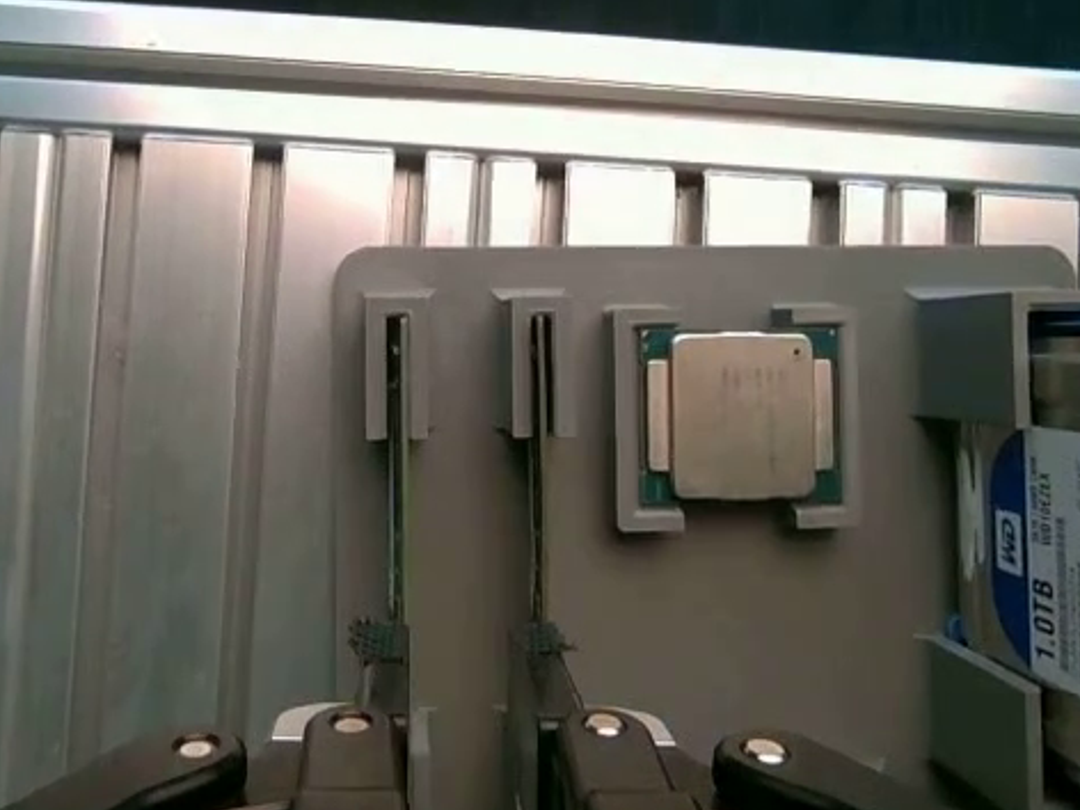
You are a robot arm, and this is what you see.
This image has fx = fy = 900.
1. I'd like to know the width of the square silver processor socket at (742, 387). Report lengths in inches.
1.4 in.
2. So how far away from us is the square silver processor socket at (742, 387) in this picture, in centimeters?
23.2 cm.
